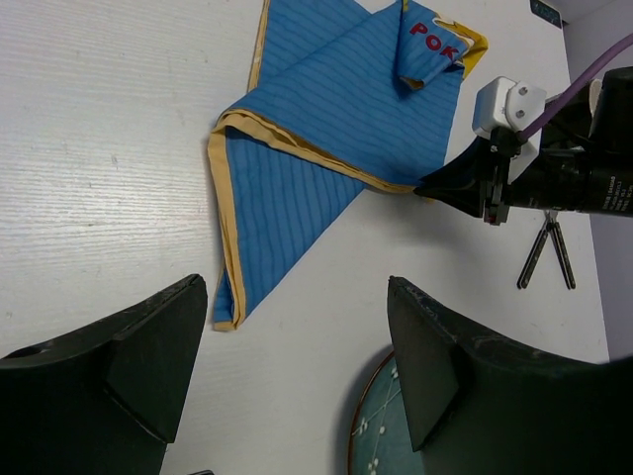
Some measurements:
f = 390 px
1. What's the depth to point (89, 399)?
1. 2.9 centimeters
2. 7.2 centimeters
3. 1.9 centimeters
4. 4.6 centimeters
2
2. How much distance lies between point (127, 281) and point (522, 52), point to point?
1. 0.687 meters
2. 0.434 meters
1
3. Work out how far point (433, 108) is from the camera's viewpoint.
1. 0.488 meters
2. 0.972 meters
1
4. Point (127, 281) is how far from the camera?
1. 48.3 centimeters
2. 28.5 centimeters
2
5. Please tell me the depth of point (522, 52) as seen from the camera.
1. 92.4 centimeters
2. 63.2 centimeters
2
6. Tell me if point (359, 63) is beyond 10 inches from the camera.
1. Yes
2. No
1
